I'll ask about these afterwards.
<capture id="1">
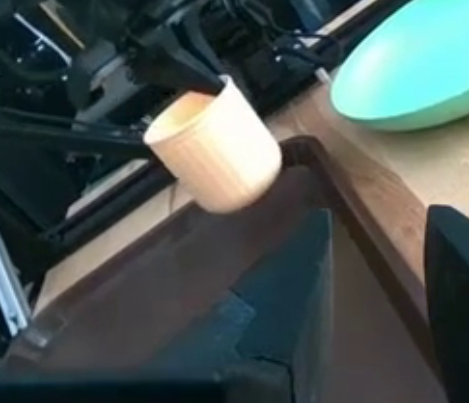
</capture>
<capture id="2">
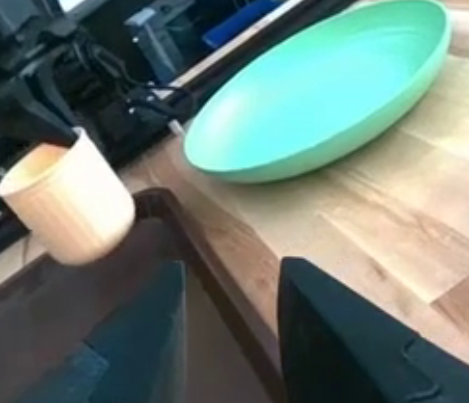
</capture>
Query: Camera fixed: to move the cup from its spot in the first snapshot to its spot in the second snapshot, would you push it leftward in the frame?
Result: yes
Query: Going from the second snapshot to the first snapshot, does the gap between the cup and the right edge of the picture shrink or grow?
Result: shrink
